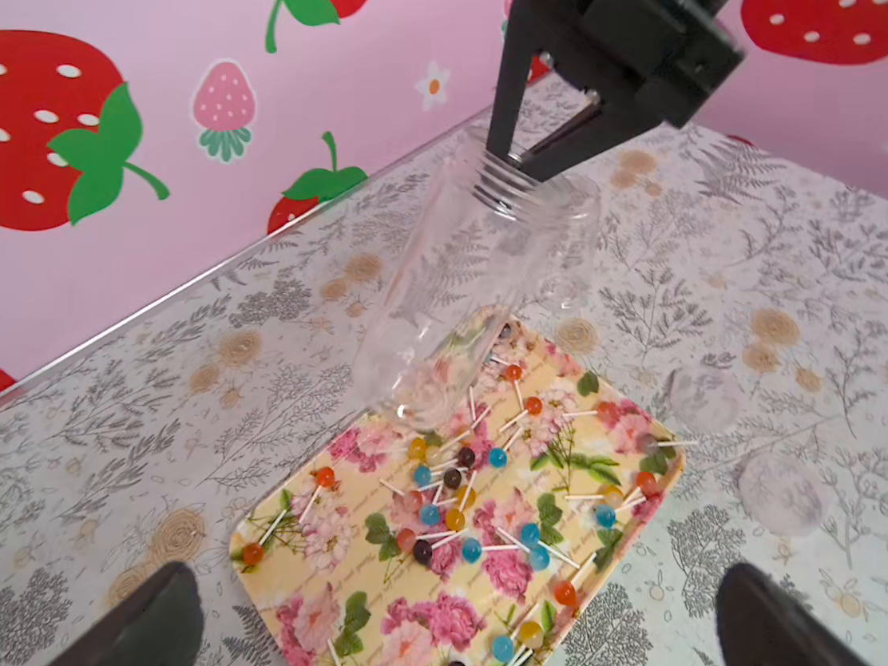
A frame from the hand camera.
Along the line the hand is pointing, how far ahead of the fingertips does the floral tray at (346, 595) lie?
6.9 inches
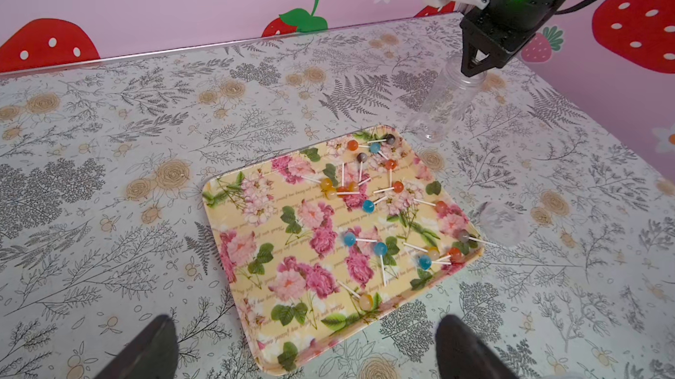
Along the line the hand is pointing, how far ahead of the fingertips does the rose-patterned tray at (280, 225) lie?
9.3 inches
